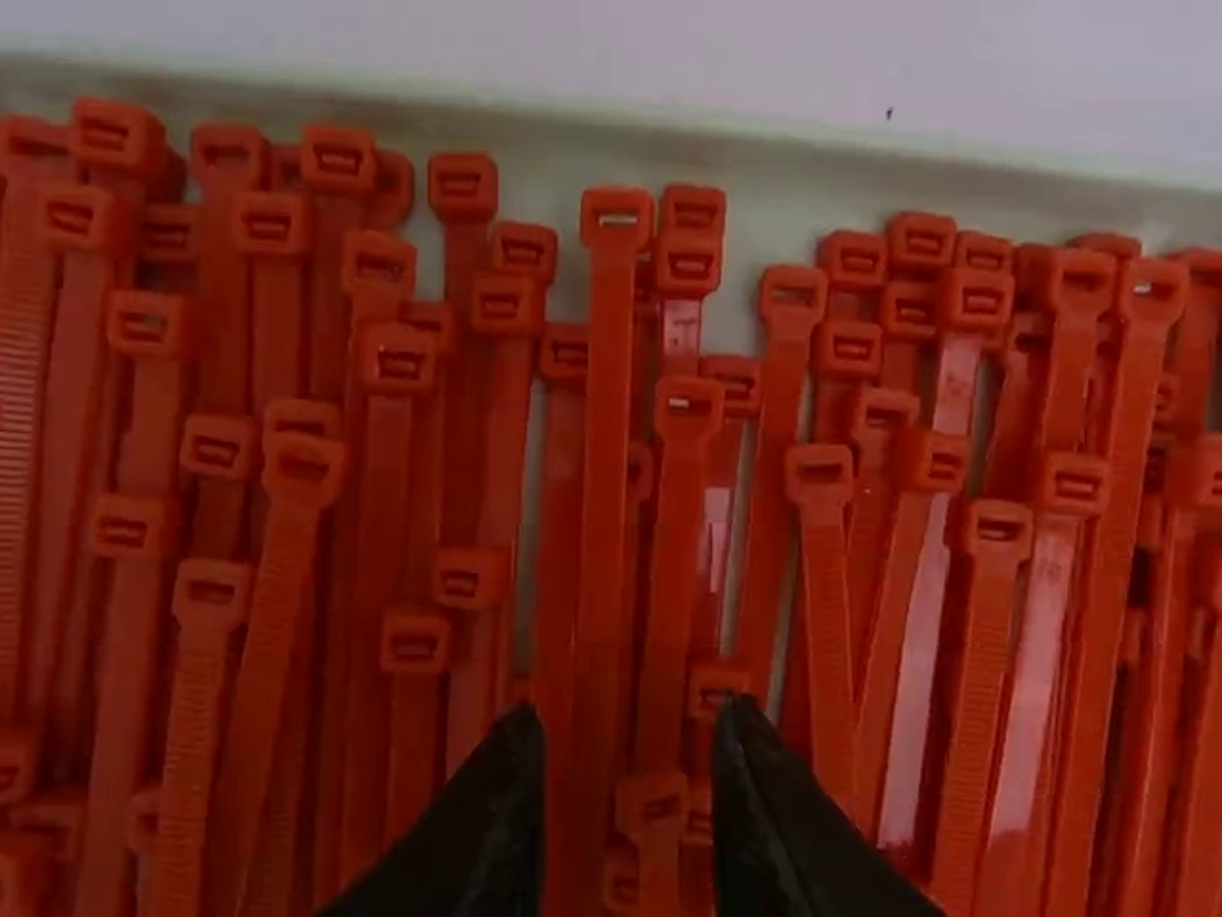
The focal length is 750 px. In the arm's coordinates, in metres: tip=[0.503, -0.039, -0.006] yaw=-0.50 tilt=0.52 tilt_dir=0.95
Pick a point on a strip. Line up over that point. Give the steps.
Strip: pixel (791, 297)
Spot straight below the gripper: (627, 717)
Offset right in the image ≈ 0.025 m
Offset up in the image ≈ 0.059 m
Image right, in the arm's axes = (cos(yaw), sin(yaw)) = (cos(-0.50), sin(-0.50)) = (0.878, -0.479)
Image up, in the arm's axes = (-sin(yaw), cos(yaw)) = (0.479, 0.878)
Move = offset right · image right + offset up · image up = 0.025 · (0.878, -0.479) + 0.059 · (0.479, 0.878) = (0.050, 0.040) m
Target = tip + move = (0.503, -0.039) + (0.050, 0.040) = (0.553, 0.001) m
Distance to move = √(0.050² + 0.040²) = 0.064 m
Lined up already (within 0.02 m)? 0.064 ≥ 0.02, so no
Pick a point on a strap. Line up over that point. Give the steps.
Strap: pixel (995, 530)
Spot straight below the gripper: (627, 717)
Offset right in the image ≈ 0.054 m
Offset up in the image ≈ 0.025 m
Image right, in the arm's axes = (cos(yaw), sin(yaw)) = (cos(-0.50), sin(-0.50)) = (0.878, -0.479)
Image up, in the arm's axes = (-sin(yaw), cos(yaw)) = (0.479, 0.878)
Move = offset right · image right + offset up · image up = 0.054 · (0.878, -0.479) + 0.025 · (0.479, 0.878) = (0.059, -0.004) m
Target = tip + move = (0.503, -0.039) + (0.059, -0.004) = (0.562, -0.043) m
Distance to move = √(0.059² + (-0.004)²) = 0.059 m
Lined up already (within 0.02 m)? 0.059 ≥ 0.02, so no
